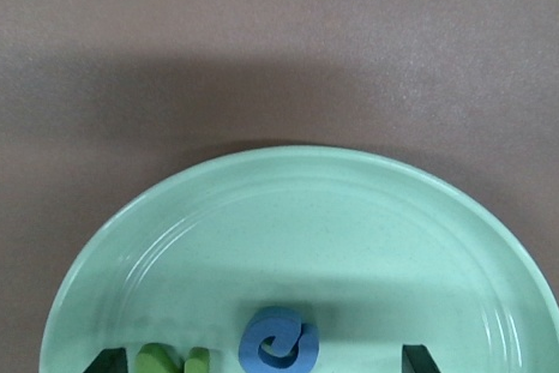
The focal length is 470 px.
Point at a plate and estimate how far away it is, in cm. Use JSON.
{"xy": [349, 238], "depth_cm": 18.2}
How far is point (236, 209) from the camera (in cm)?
17.9
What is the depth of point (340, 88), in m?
0.174
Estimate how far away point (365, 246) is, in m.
0.182
